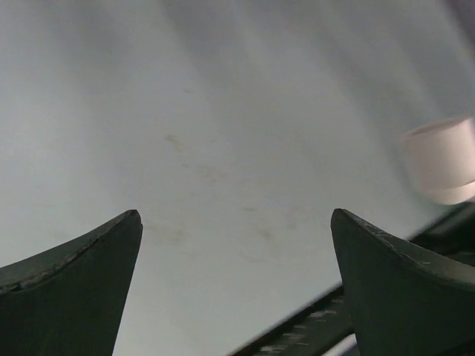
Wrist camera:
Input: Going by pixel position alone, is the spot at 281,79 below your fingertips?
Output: no
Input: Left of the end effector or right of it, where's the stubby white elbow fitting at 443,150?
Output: right
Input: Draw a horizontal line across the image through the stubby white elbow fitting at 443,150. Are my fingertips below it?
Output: yes
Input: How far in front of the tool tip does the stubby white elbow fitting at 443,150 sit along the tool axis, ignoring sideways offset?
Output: about 1.1 in
